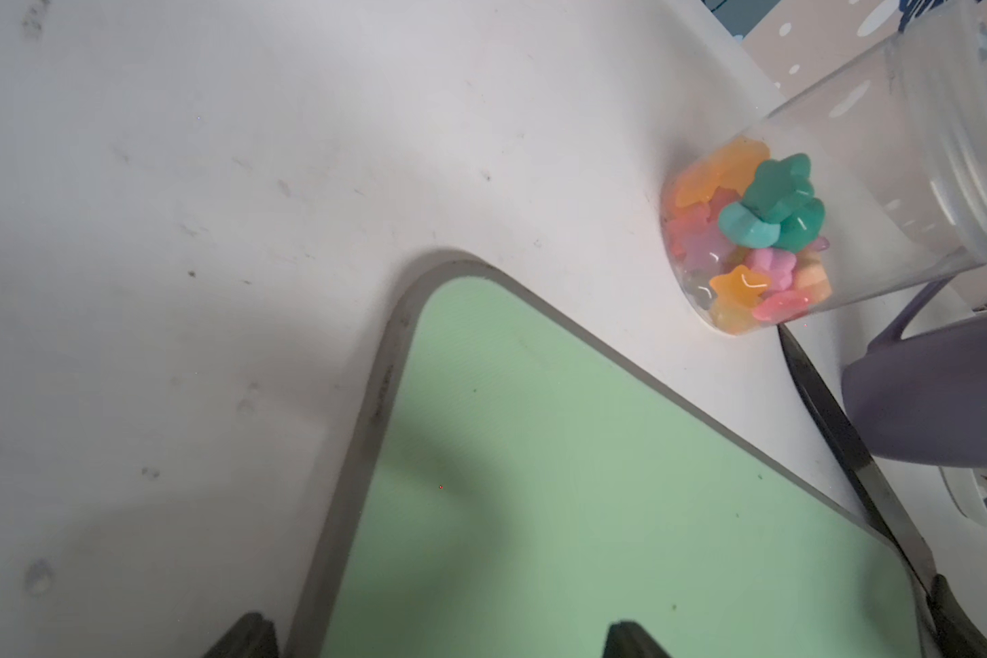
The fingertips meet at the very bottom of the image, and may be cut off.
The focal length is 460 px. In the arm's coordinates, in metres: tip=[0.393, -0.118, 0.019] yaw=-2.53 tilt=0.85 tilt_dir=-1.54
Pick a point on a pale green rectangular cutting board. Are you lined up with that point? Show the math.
Pale green rectangular cutting board: pixel (564, 506)
Going straight down, the gripper lands at: (428, 632)
Error right in the image ≈ 0.045 m
Error up in the image ≈ 0.024 m
Image right, in the arm's axes = (cos(yaw), sin(yaw)) = (cos(-2.53), sin(-2.53)) = (-0.819, -0.574)
Image up, in the arm's axes = (-sin(yaw), cos(yaw)) = (0.574, -0.819)
Move = error right * image right + error up * image up = 0.045 * (-0.819, -0.574) + 0.024 * (0.574, -0.819) = (-0.023, -0.045) m
New position = tip + move = (0.393, -0.118) + (-0.023, -0.045) = (0.370, -0.163) m
Distance to move = sqrt((-0.023)^2 + (-0.045)^2) = 0.051 m
Lined up (within 0.02 m)? 0.051 >= 0.02, so no
